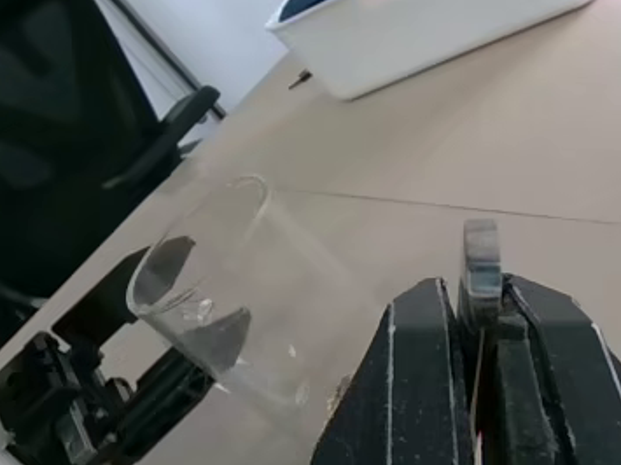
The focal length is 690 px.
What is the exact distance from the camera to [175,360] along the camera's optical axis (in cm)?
27.0

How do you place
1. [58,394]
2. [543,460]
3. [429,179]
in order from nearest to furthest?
[543,460] → [58,394] → [429,179]

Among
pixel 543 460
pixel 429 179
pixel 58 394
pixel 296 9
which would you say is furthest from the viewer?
pixel 296 9

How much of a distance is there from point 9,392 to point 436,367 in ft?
0.83

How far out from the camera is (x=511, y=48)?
47.1 centimetres

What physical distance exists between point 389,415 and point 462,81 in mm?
448

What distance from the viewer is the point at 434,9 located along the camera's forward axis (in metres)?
0.47

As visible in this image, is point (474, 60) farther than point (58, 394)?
Yes

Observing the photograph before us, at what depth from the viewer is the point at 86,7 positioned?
3.893ft

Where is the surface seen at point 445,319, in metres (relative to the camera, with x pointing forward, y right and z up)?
(0.079, 0.016, -0.010)

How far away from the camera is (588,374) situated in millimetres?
66

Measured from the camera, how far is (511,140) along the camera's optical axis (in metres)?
0.39

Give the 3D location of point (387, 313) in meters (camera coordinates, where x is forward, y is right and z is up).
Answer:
(0.081, 0.009, -0.010)

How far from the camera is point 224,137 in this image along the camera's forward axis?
0.75 meters

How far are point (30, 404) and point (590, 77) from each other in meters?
0.33

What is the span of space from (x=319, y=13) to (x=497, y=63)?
0.14 m

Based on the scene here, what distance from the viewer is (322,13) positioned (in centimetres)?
51.3

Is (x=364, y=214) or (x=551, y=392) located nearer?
(x=551, y=392)

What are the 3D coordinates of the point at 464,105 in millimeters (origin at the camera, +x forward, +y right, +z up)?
(455, 103, 85)

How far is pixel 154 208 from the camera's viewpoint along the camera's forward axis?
72.7cm

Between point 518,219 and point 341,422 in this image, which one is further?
point 518,219

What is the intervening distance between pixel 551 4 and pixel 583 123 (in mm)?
128

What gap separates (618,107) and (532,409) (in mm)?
323
